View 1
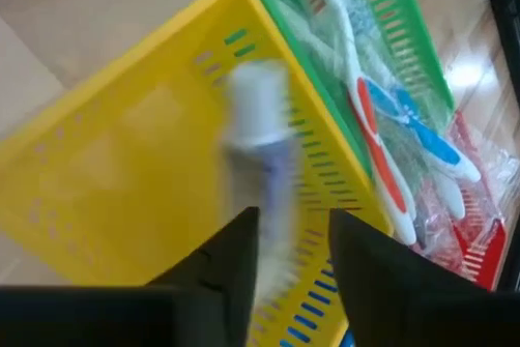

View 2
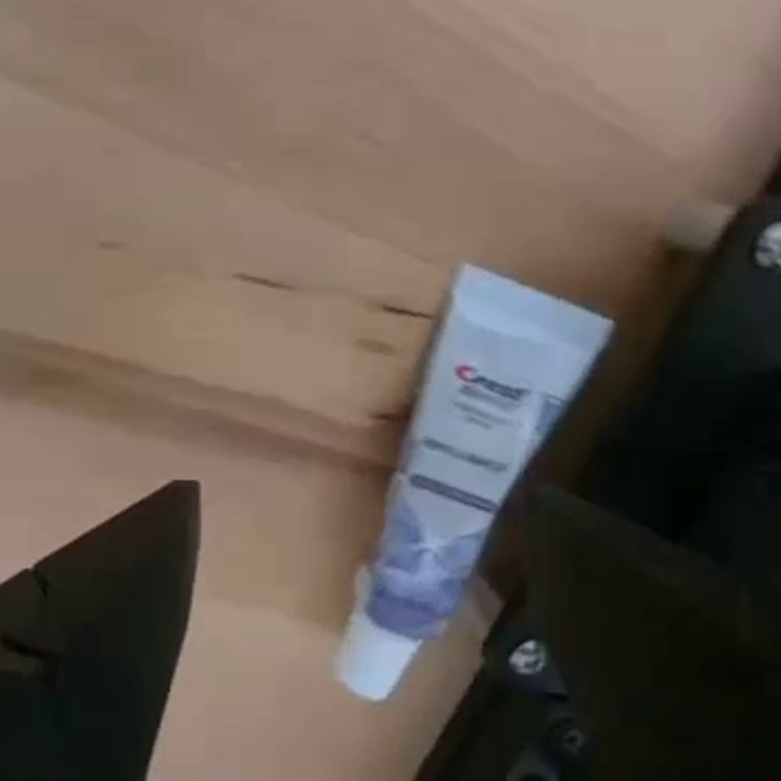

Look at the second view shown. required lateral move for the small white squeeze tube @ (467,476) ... Right.
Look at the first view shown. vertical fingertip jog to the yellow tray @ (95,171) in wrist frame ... Up by 0.2 cm.
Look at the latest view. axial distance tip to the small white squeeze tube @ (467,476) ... 4.9 cm.
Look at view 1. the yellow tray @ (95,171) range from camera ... 14.5 cm.
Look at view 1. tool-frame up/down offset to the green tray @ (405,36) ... Up by 5.7 cm.
